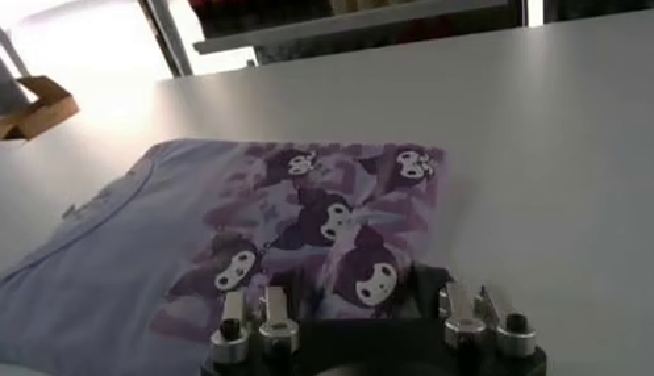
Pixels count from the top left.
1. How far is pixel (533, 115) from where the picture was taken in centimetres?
32.6 cm.
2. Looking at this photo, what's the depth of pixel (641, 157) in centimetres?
25.3 cm.
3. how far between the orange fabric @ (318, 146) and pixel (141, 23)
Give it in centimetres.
I can't find the orange fabric in this picture.
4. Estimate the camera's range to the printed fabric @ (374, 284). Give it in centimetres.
20.7 cm.
